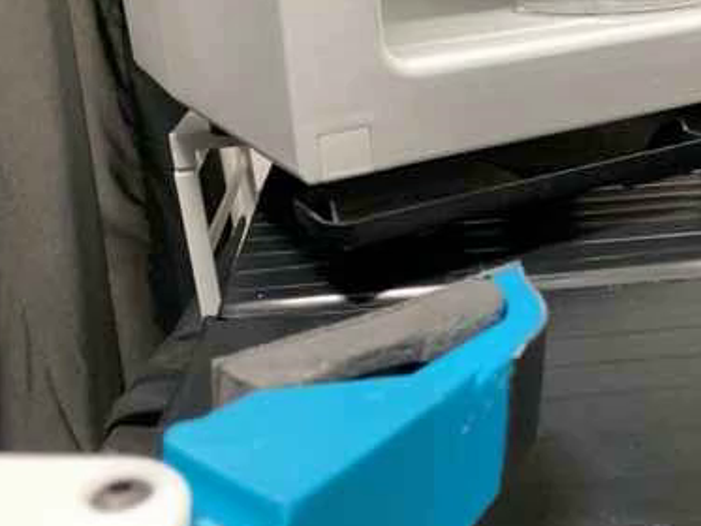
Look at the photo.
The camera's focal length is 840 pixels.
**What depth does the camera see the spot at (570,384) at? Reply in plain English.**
The spot at (570,384) lies at roughly 21.9 centimeters from the camera.

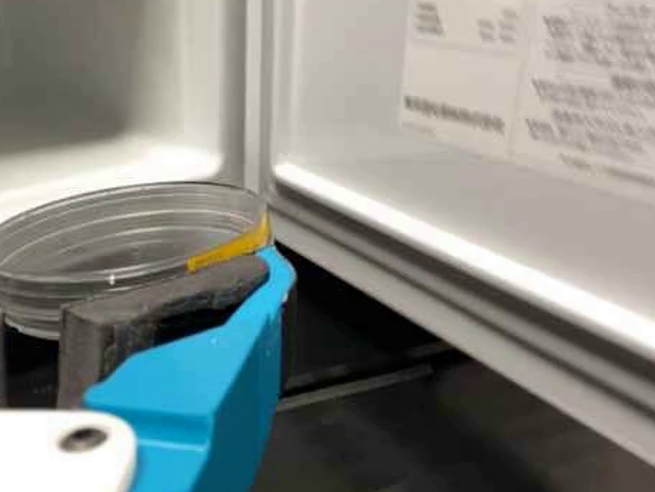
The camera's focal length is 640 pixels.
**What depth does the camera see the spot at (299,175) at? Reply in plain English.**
The spot at (299,175) lies at roughly 33.1 centimeters from the camera.

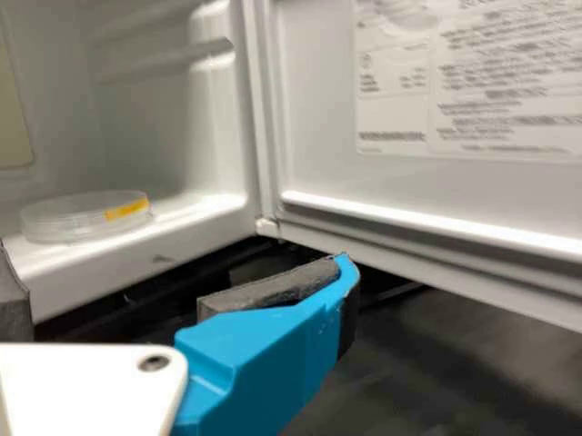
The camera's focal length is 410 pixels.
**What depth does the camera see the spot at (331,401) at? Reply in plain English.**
The spot at (331,401) lies at roughly 22.5 centimeters from the camera.

